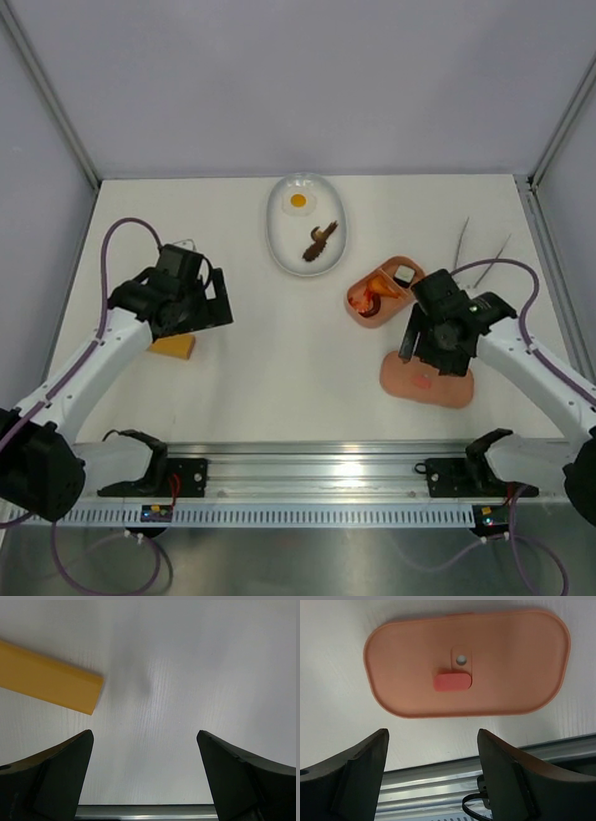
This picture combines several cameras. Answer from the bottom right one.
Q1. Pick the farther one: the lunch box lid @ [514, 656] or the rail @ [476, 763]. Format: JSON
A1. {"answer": "rail"}

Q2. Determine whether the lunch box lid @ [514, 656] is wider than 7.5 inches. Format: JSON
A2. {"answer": false}

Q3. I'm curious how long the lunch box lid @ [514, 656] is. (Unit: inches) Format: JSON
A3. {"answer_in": 7.5}

